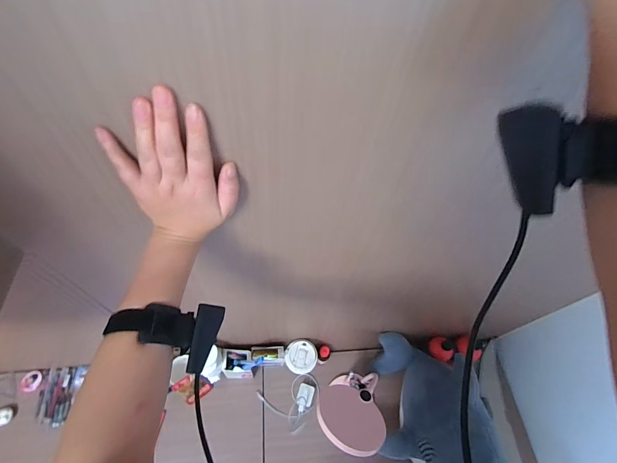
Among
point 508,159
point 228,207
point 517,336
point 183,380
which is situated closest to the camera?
point 508,159

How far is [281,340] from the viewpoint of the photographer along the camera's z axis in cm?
92.0

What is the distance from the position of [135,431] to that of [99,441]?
0.024 m

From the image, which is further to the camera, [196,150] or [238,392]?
[238,392]

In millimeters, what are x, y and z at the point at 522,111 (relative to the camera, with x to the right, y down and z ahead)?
(133, -75, 200)

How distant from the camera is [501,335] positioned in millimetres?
1092

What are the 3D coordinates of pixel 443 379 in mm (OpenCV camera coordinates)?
(368, 404, 872)

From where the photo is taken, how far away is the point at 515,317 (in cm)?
104.2

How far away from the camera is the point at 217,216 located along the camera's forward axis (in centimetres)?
33.0

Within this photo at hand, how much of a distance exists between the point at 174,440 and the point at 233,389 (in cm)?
19.5

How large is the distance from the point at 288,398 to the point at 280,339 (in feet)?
0.710

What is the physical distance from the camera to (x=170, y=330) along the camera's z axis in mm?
308

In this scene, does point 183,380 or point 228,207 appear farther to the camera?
point 183,380

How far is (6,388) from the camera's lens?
3.078 feet

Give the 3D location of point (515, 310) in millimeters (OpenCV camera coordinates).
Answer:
(670, 257, 1038)

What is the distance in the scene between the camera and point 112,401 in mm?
264

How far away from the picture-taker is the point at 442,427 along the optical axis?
83.6 centimetres

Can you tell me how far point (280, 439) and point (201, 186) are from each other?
2.955ft

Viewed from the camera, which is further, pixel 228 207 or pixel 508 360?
pixel 508 360

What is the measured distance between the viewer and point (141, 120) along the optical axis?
0.251 m

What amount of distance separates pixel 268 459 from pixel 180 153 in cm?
94.9

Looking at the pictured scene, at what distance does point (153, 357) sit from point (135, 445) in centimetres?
6.6

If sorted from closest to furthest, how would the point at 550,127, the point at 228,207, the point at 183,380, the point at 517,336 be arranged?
the point at 550,127, the point at 228,207, the point at 183,380, the point at 517,336
